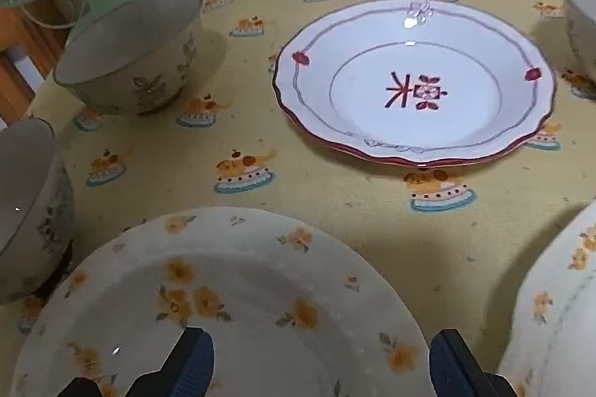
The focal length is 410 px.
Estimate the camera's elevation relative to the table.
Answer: 180 millimeters.
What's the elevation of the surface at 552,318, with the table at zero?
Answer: 23 millimeters.
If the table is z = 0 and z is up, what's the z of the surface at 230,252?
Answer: 30 millimeters.
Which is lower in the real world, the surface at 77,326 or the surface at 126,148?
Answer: The surface at 126,148.
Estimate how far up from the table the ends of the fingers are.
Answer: 52 millimeters.
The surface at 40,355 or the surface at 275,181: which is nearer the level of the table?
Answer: The surface at 275,181.
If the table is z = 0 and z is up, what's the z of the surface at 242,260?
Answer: 28 millimeters.
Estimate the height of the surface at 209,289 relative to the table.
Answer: 18 millimeters.
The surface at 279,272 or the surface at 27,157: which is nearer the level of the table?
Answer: The surface at 279,272.
